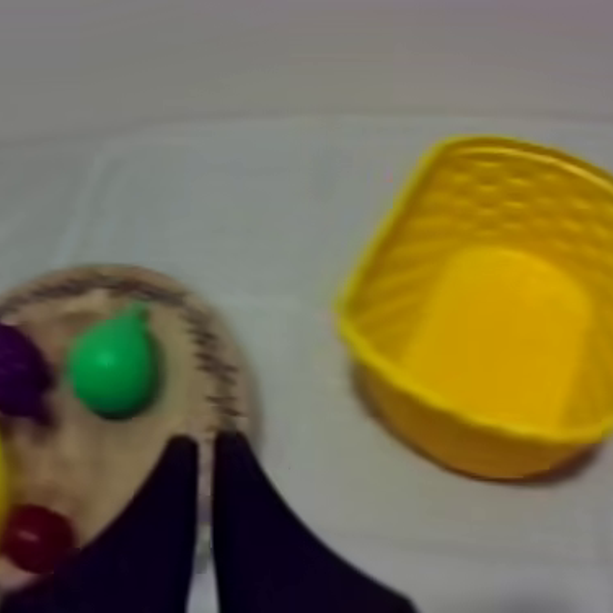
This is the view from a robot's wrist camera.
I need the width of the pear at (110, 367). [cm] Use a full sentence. Edge to edge, the pear at (110, 367) spans 6.9 cm.
